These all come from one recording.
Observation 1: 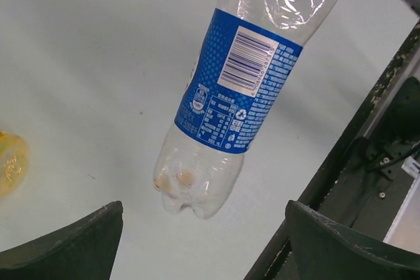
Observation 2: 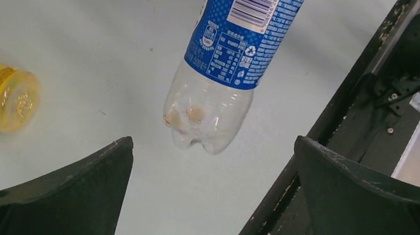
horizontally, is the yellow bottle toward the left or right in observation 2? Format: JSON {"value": "left"}
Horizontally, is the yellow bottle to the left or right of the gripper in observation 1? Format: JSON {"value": "left"}
